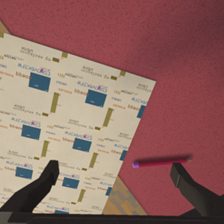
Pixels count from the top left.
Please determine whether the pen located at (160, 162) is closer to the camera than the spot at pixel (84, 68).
no

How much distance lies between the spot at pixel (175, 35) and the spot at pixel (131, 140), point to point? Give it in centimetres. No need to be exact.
14

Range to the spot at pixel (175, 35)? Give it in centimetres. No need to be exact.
19

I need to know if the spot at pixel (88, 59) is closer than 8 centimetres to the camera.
no

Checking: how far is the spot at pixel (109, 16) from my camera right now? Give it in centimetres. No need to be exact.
18

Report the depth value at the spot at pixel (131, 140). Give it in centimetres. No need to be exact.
23

